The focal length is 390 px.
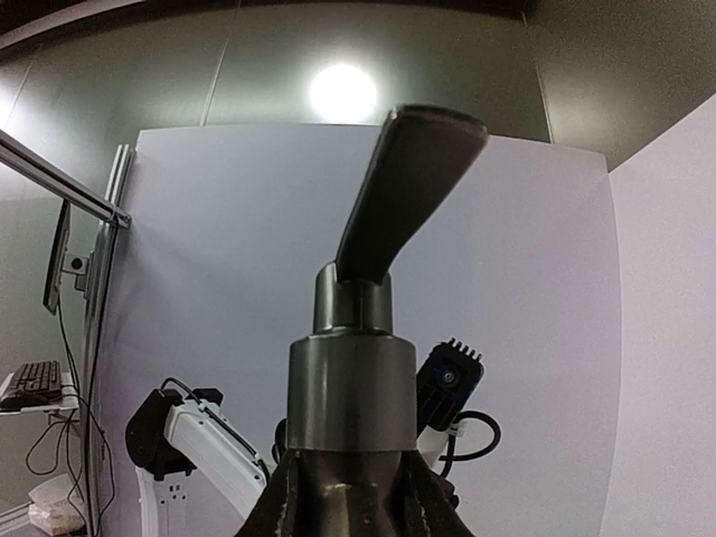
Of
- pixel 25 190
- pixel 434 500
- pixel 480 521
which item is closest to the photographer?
pixel 434 500

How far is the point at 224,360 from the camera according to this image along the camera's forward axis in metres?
0.652

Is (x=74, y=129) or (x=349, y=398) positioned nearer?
(x=349, y=398)

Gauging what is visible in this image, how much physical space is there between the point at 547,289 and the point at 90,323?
2.920 feet

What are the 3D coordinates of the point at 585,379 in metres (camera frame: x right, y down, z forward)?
(0.453, 0.213, 0.628)

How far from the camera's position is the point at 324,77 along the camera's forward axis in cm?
115.1

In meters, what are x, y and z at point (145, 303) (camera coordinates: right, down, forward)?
(-0.395, 0.067, 0.675)

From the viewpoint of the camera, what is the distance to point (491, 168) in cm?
70.9

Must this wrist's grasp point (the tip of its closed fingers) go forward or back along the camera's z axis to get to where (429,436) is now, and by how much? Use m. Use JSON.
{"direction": "forward", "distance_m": 0.126}

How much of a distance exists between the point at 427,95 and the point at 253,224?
2.522 feet

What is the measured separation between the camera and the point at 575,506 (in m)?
0.577

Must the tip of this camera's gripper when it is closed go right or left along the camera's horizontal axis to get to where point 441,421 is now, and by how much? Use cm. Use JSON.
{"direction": "right", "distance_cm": 5.4}

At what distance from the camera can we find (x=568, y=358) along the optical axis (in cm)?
63.6

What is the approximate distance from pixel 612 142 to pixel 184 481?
3.632ft

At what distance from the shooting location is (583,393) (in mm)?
623

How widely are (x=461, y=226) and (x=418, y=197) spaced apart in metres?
0.650

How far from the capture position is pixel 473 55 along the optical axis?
3.834 feet

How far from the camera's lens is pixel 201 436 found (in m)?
0.352

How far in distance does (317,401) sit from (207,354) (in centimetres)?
64.4

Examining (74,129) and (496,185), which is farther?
(74,129)

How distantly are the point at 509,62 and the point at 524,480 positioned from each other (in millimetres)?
1290

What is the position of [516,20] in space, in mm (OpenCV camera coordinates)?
(657, -981, 1210)

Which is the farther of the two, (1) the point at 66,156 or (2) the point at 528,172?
(1) the point at 66,156

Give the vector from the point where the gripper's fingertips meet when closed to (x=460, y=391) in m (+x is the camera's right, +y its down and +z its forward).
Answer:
(0.066, 0.024, 0.130)

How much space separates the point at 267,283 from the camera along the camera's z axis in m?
0.677

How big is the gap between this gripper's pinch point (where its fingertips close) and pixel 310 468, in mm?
27

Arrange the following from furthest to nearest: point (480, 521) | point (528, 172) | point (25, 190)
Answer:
point (25, 190) > point (528, 172) > point (480, 521)
